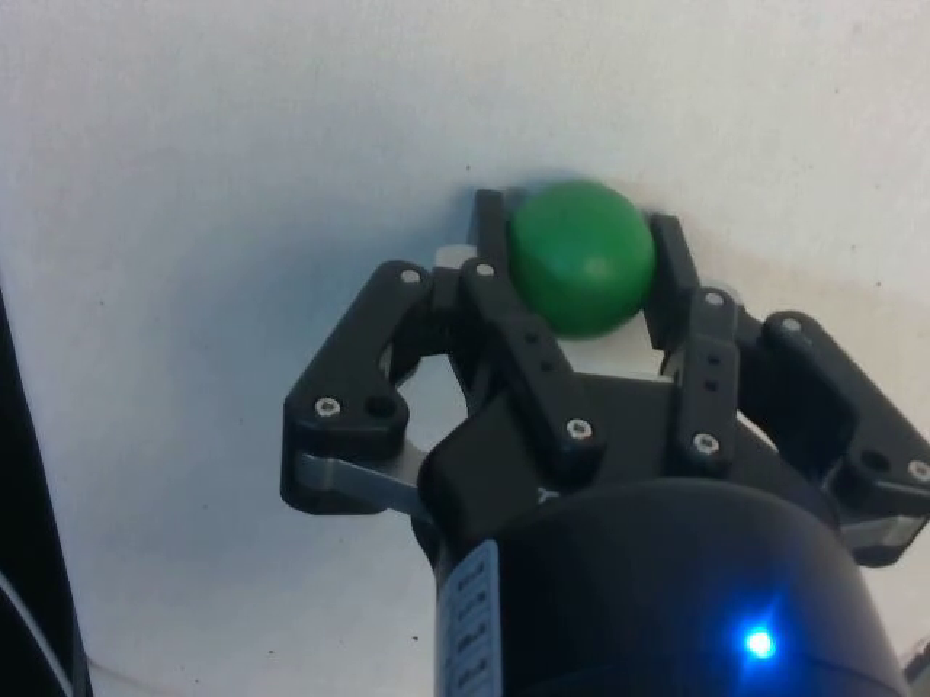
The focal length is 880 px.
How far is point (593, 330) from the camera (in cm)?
22.6
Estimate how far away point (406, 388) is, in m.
0.30
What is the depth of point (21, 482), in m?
0.36
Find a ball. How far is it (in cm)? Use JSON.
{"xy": [579, 257], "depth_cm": 21.6}
